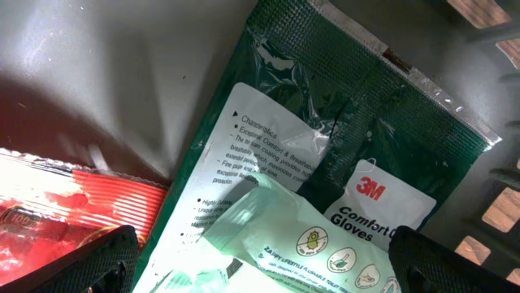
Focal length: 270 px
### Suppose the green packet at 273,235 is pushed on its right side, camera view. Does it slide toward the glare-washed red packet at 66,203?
yes

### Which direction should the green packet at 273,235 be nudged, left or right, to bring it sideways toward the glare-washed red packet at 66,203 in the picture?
left

